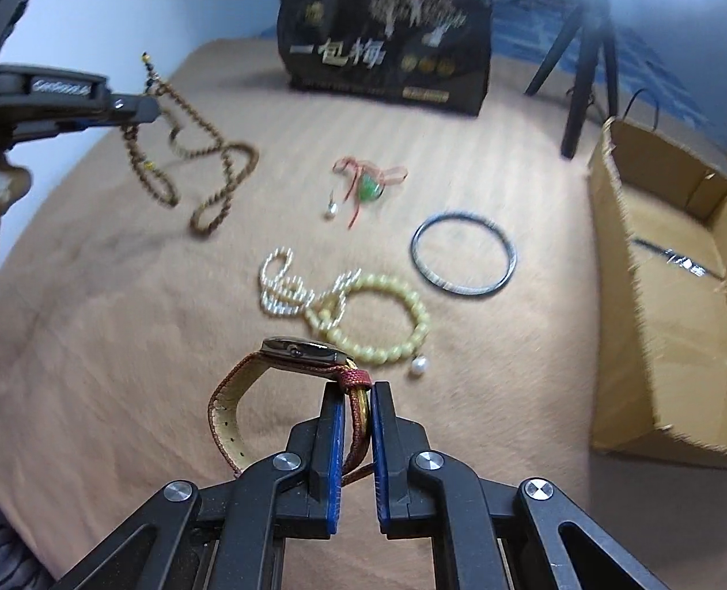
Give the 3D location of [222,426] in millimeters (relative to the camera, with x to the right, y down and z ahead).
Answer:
(-54, 50, 121)

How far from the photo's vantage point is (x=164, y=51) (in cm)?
43.0

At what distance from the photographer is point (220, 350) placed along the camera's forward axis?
0.679 feet

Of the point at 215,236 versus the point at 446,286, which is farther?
the point at 215,236

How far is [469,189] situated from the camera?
0.263 m

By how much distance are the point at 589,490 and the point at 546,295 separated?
0.413 ft

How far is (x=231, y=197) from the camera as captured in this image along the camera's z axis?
0.912 feet

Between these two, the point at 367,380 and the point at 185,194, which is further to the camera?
the point at 185,194

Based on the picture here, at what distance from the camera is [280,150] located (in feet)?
1.007

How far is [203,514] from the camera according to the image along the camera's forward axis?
0.204 feet

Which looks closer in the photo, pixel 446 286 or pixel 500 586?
pixel 500 586

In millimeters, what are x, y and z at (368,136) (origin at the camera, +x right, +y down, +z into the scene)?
(5, -149, 309)

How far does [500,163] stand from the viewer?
280 mm

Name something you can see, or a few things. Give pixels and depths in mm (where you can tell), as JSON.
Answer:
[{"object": "pale yellow bead bracelet", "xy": [382, 322]}, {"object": "black printed box", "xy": [387, 40], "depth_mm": 296}, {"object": "open cardboard box", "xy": [676, 310]}, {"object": "dark bangle", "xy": [462, 255]}, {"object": "red-brown wristwatch", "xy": [300, 350], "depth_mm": 113}, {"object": "pearl strand", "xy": [280, 293]}]

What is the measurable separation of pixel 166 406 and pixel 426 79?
362 millimetres

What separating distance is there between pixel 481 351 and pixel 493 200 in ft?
0.416

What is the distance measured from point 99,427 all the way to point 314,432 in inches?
7.80

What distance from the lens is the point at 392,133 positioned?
12.19 inches
